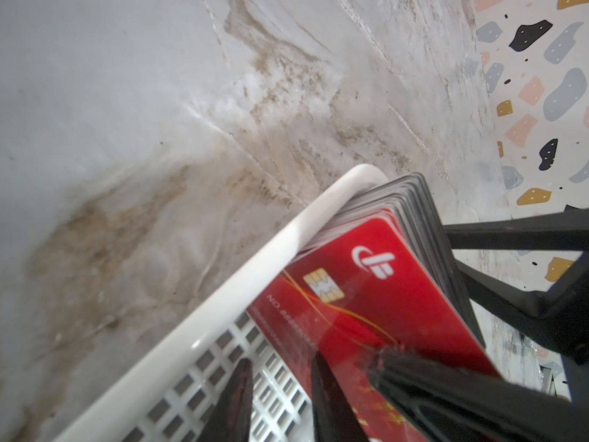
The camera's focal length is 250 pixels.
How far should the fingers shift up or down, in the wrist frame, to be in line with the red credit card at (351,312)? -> 0.034 metres up
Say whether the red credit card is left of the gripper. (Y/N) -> N
